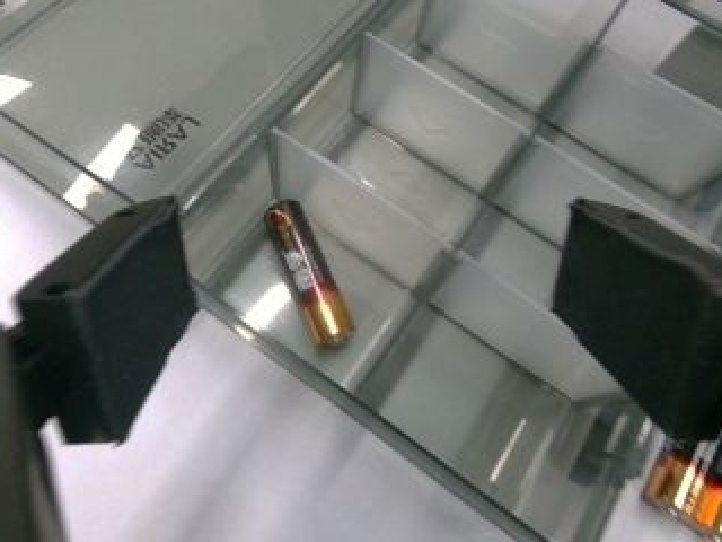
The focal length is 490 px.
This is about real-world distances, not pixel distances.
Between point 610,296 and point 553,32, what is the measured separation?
5.07 inches

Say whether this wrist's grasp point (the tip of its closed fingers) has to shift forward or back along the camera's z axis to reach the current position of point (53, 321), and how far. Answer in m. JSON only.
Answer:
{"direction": "back", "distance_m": 0.044}

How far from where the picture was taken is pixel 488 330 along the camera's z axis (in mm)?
161

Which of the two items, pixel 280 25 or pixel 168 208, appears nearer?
pixel 168 208

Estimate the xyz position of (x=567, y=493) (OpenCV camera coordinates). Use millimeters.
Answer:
(65, 70, 156)

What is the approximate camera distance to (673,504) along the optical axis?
148 millimetres

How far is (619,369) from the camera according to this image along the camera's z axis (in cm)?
8.9

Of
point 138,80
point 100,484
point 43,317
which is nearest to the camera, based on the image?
point 43,317

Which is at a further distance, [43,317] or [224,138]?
[224,138]

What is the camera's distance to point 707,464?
151mm

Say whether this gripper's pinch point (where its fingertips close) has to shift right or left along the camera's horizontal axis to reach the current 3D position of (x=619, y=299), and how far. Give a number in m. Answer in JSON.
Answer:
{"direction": "right", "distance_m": 0.044}

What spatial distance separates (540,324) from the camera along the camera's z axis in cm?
13.8

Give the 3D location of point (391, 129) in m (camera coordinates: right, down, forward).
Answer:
(0.012, -0.055, 0.191)

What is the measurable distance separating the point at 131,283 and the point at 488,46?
0.175m

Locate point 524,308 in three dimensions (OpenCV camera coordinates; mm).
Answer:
(45, 10, 136)

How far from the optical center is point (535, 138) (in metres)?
0.152

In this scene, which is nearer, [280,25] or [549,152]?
[549,152]

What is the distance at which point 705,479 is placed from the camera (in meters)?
0.149

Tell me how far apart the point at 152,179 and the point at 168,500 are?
0.100m

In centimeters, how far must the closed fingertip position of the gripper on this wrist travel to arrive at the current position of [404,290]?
6.8

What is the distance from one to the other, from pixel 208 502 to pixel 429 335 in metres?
0.087

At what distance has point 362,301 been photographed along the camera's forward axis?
0.558 ft

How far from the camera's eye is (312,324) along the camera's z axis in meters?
0.155

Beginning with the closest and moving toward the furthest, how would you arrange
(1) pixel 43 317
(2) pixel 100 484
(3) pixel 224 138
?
(1) pixel 43 317 < (2) pixel 100 484 < (3) pixel 224 138

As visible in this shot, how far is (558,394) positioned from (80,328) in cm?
14.9

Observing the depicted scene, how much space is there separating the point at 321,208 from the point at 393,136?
51 mm

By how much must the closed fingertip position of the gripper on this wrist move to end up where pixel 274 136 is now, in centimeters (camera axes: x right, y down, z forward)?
(-2.7, -3.5, 3.6)
